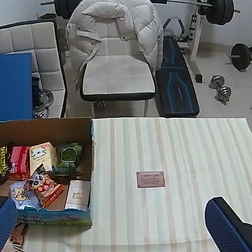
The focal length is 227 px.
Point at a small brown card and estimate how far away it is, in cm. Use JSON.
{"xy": [151, 179], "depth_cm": 58.5}
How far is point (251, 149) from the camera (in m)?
0.630
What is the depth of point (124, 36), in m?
1.368
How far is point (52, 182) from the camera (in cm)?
53.6
